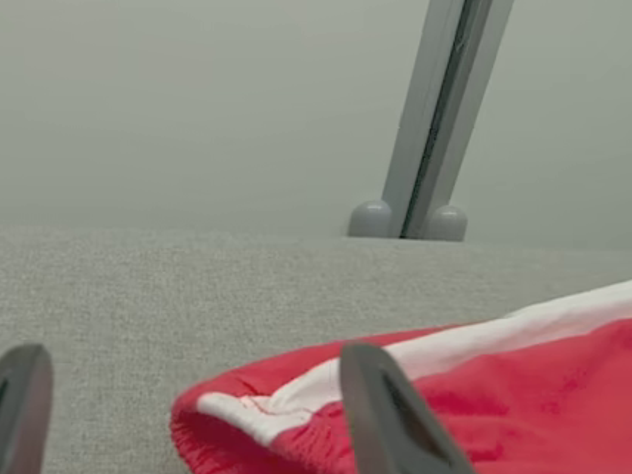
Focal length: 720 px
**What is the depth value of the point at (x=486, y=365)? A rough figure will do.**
0.22 metres

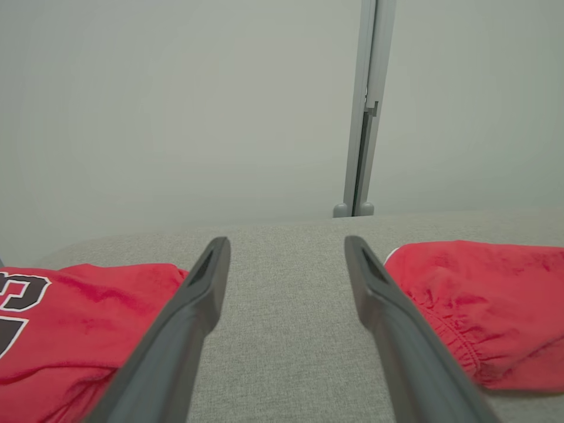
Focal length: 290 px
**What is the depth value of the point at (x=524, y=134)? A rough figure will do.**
0.73 metres

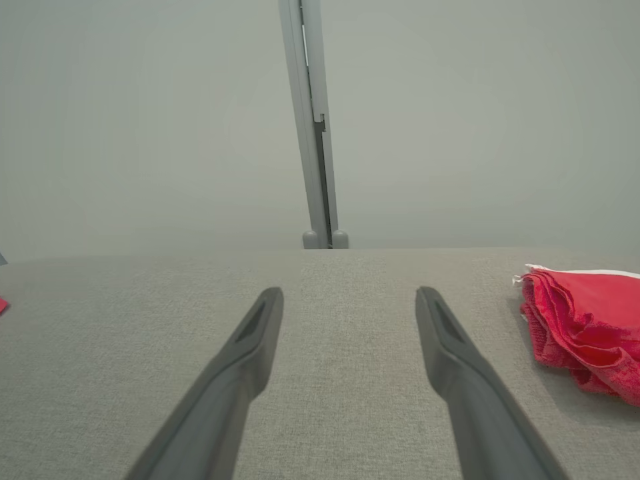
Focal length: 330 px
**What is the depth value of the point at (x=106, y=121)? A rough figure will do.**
0.77 metres

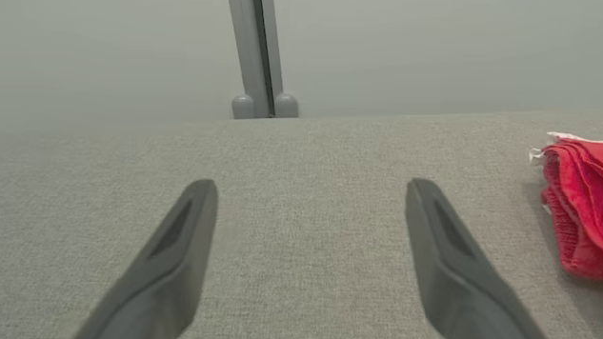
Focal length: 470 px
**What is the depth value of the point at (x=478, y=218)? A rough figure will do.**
0.31 metres

